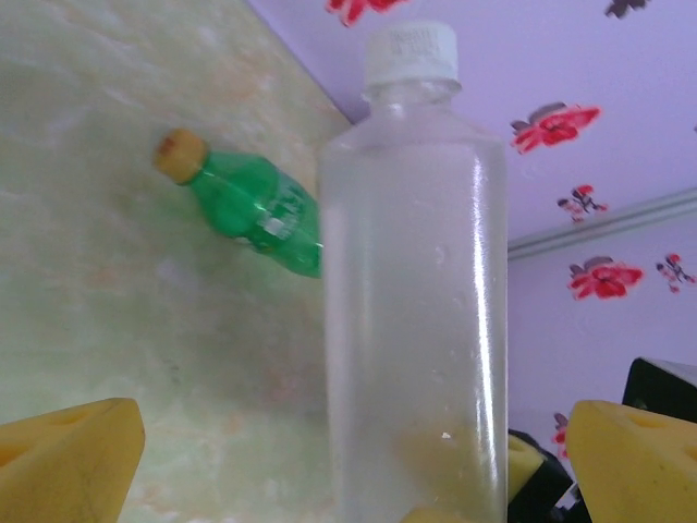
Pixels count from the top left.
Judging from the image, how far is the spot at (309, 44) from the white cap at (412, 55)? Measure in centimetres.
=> about 42.8 centimetres
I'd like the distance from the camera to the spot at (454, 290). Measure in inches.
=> about 4.8 inches
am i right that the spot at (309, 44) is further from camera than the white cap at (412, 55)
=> yes
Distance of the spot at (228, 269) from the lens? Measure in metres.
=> about 0.312 metres
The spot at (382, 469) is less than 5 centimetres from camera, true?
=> no
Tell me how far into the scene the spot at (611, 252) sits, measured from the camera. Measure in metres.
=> about 0.780 metres
